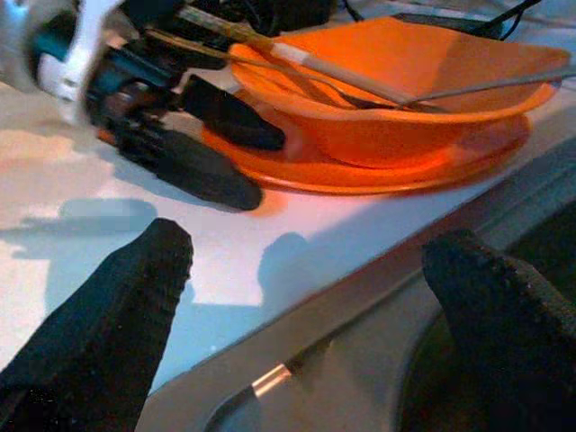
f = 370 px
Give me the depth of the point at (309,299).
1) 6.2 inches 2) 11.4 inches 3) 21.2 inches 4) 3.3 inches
1)
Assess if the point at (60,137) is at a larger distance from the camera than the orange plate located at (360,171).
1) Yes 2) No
1)
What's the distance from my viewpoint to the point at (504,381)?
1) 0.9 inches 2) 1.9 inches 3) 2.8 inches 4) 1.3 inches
3)
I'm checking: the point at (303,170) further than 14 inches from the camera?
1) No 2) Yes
1)
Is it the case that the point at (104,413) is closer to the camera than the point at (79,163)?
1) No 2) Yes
2)
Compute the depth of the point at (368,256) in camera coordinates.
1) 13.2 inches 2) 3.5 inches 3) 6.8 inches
3)
